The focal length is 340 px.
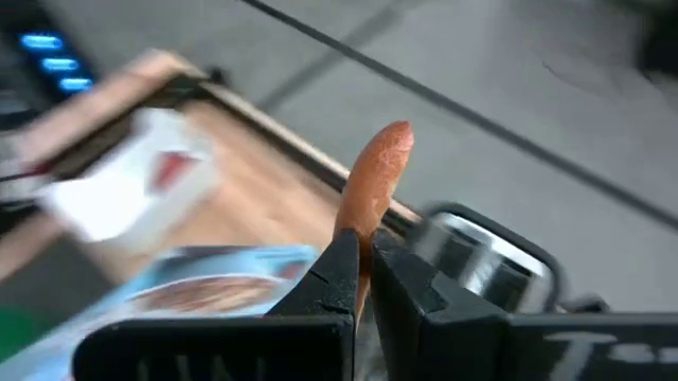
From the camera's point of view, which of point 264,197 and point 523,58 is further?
point 523,58

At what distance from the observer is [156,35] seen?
240.4 cm

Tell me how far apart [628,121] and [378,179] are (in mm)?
1962

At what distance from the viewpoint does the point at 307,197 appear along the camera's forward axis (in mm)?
538

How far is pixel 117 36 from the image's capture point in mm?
2447

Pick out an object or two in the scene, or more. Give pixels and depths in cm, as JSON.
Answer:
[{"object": "bagel", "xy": [373, 185], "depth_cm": 12.0}]

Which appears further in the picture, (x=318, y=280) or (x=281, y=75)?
(x=281, y=75)

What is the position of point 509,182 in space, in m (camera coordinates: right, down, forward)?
(0.725, -0.025, 1.456)

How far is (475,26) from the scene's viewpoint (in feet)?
6.799

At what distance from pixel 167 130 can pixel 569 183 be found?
1509mm

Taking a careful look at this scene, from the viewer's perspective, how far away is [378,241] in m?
0.093

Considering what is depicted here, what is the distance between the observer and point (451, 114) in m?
1.712

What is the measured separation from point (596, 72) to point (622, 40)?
12.39 inches

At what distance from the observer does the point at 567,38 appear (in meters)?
1.916

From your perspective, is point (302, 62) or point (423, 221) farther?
point (302, 62)

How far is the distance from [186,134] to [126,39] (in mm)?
2446

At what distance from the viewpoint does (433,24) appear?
2.127m

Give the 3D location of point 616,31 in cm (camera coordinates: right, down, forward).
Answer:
(154.2, -87.2, 189.5)
